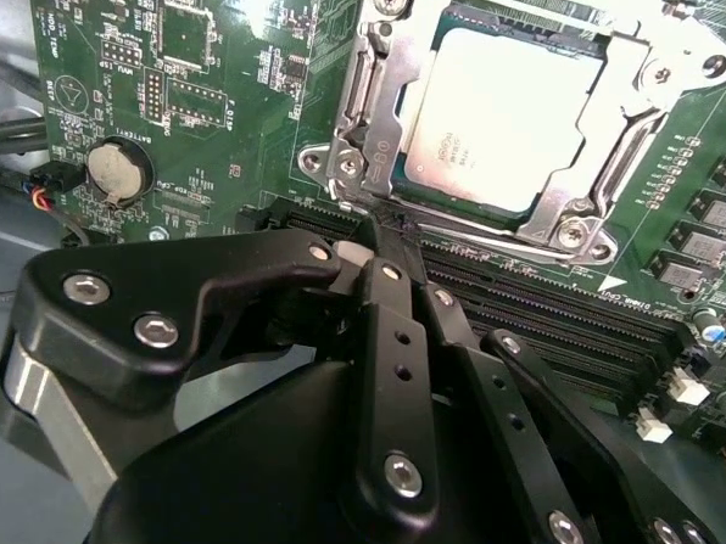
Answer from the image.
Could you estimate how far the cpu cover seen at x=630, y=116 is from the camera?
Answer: It's 0.13 m away.
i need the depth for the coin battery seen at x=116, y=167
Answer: That's 0.16 m.
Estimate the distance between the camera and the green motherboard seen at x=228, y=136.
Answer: Maybe 0.15 m.
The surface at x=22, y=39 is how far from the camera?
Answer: Somewhere near 0.17 m.
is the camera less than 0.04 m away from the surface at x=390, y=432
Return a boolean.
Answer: false
